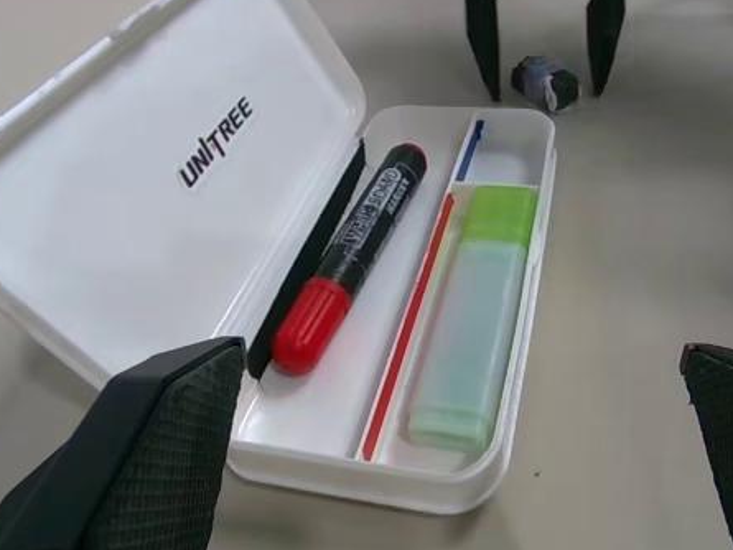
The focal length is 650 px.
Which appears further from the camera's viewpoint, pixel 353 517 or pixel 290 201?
pixel 290 201

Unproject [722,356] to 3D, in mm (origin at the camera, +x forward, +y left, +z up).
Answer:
(91, -52, -12)

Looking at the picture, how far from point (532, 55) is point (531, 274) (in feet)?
0.649

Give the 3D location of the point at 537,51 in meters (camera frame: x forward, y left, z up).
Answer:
(0.371, -0.098, 0.127)

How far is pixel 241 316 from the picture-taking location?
216 mm

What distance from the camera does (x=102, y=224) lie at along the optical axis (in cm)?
18.2

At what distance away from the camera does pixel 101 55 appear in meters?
0.189

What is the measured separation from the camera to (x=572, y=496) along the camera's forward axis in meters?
0.172

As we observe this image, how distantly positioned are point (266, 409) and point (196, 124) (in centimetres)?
9.6

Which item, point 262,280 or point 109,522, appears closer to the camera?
point 109,522

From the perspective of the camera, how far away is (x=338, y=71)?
11.75 inches

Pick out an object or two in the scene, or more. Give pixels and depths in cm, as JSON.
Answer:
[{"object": "red marker", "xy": [346, 264], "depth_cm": 23.6}]

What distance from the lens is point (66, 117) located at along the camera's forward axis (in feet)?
0.591

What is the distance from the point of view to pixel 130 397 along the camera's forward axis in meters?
0.076

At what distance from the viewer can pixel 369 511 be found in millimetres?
181

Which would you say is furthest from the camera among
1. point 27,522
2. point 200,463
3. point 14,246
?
point 14,246

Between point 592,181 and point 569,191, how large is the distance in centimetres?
1.2

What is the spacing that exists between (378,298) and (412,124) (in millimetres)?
115
